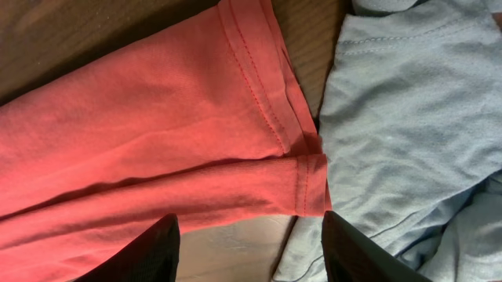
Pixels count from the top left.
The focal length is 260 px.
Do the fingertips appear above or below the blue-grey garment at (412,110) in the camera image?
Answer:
The fingertips appear below the blue-grey garment at (412,110) in the camera image.
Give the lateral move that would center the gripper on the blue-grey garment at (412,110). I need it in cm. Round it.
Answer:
Estimate: 10 cm right.
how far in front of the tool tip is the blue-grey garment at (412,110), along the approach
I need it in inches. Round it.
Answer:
Close to 3 in.
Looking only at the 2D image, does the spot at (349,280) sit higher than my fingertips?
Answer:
No.
